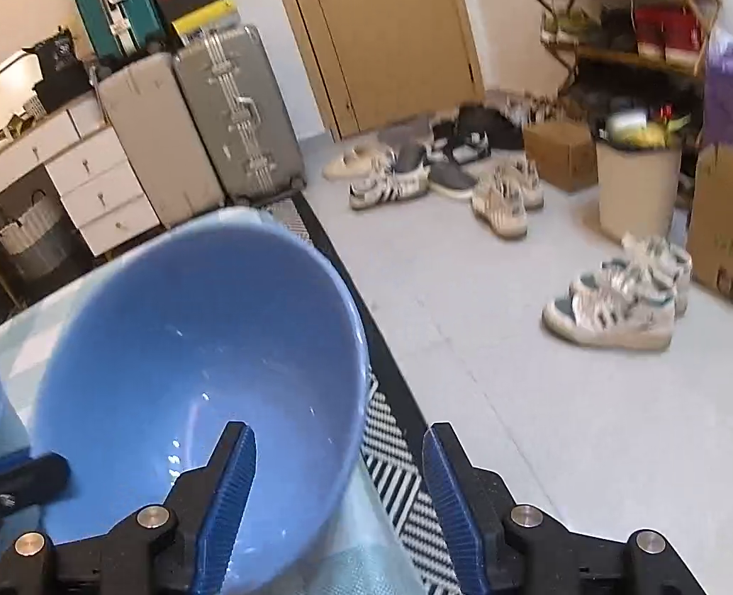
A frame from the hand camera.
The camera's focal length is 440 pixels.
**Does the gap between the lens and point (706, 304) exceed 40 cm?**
Yes.

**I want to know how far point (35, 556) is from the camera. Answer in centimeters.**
5.5 cm.

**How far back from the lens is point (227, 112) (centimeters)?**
170.7 cm.

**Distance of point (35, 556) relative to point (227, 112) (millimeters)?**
1937 mm.

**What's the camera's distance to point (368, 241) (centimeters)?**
147.0 cm.

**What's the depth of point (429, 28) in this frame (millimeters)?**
2266 mm.

